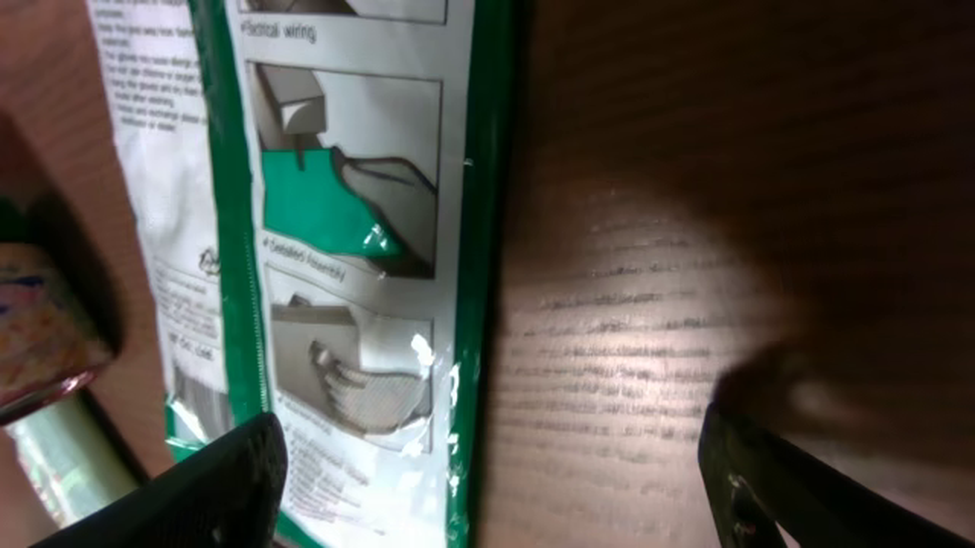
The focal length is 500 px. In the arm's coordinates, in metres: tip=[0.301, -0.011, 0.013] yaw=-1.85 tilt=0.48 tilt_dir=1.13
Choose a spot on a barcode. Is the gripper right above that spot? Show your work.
Barcode: at (207, 402)
Where the gripper would land: (532, 388)
Error right in the picture ~ -0.110 m
Error up in the picture ~ -0.034 m
Picture right, in the arm's axes = (cos(yaw), sin(yaw)) = (cos(-1.85), sin(-1.85)) = (-0.276, -0.961)
Picture up, in the arm's axes = (-sin(yaw), cos(yaw)) = (0.961, -0.276)
Move = error right * picture right + error up * picture up = -0.110 * (-0.276, -0.961) + (-0.034) * (0.961, -0.276) = (-0.002, 0.115) m
Goal = tip + move = (0.301, -0.011) + (-0.002, 0.115) = (0.299, 0.104) m
Length of the move = sqrt((-0.002)**2 + 0.115**2) = 0.115 m
Lined up (within 0.02 m)? 0.115 >= 0.02, so no
